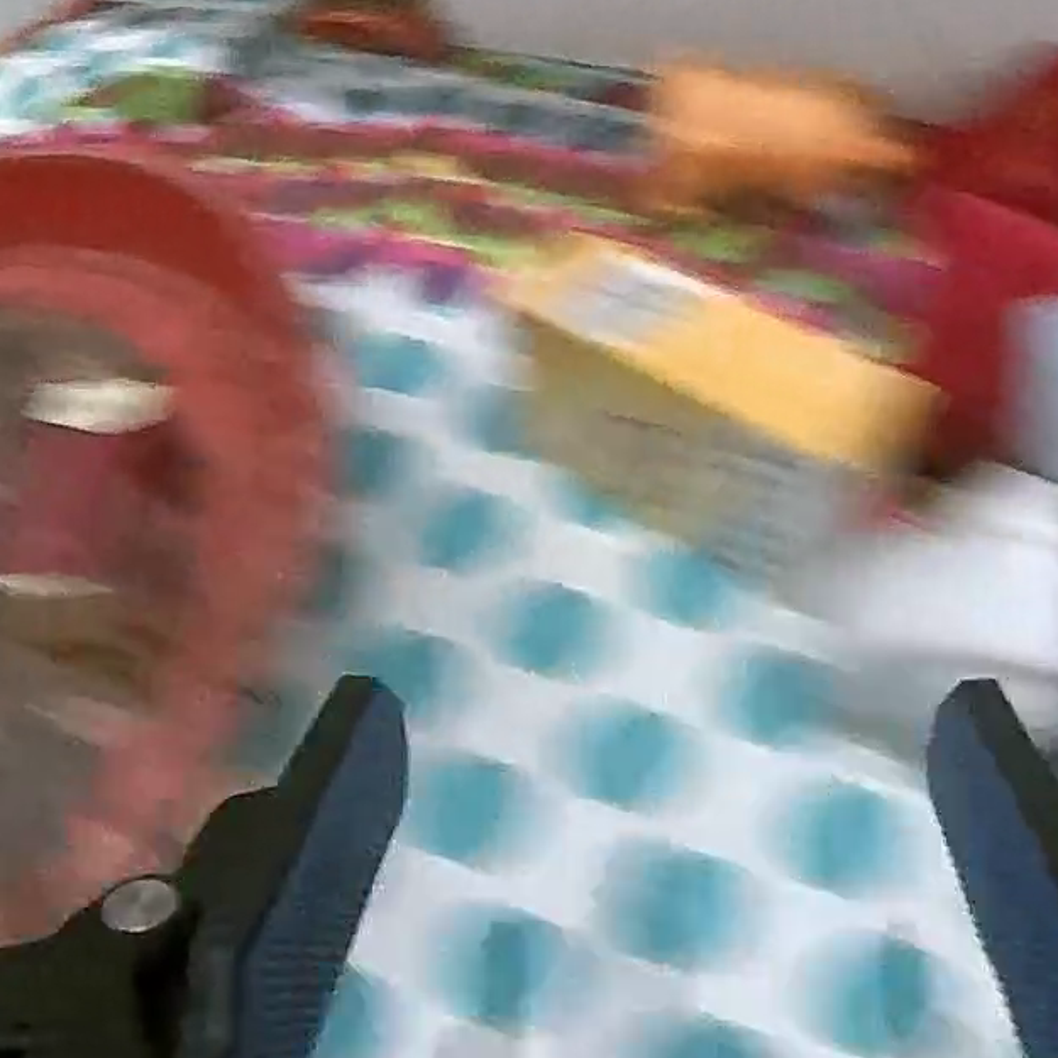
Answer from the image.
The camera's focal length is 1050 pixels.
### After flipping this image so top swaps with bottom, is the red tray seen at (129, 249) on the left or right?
left

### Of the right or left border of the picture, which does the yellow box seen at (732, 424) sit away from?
left

